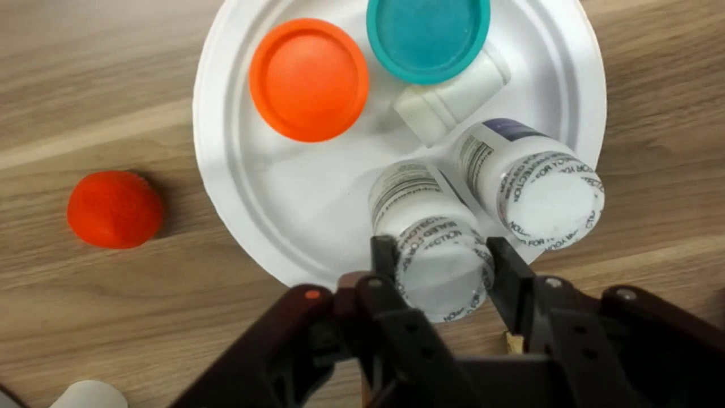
i need the depth for the small white bottle at pixel (x=453, y=101)
Report lengths in mm.
About 201 mm.
Camera-to-spot at pixel (x=136, y=133) range? Report lengths in mm.
About 236 mm.
What's the range from the camera to the spot at pixel (x=382, y=255)? Report lengths in mm.
About 146 mm.
